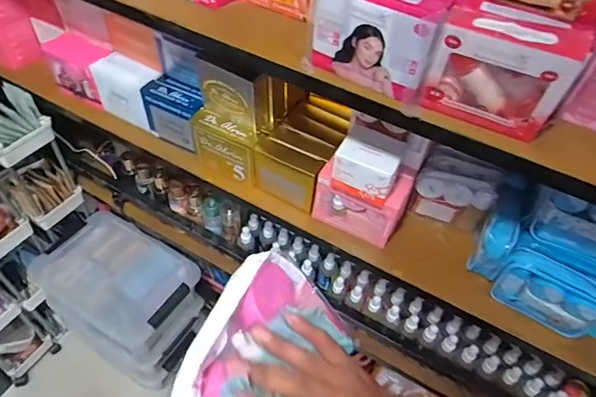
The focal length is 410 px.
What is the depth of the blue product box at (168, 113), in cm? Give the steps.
Opposite edges: (172, 77), (172, 143)
Physical size ~ 13.5 cm
Size in pixels = 143 - 77 = 66 px
Depth = focal length * physical size / size in pixels = 410 * 13.5 / 66 = 83.9 cm
